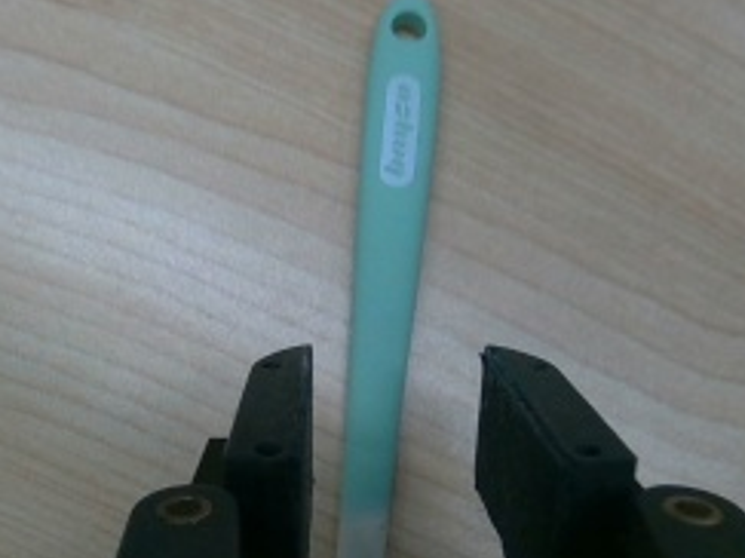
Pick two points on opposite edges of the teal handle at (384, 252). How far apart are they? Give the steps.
Actual size ≈ 1.2 cm
Opposite edges: (356, 250), (417, 255)
Apparent size = √((417 - 356)² + (255 - 250)²) = 61 px
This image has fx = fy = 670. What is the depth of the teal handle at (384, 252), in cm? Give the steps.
Depth = focal length × actual size / apparent size = 670 × 1.2 / 61 = 13.2 cm
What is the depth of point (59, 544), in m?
0.128
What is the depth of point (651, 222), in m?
0.142
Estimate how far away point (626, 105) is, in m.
0.145
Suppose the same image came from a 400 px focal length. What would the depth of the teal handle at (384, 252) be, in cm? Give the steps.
Depth = focal length × actual size / apparent size = 400 × 1.2 / 61 = 7.9 cm
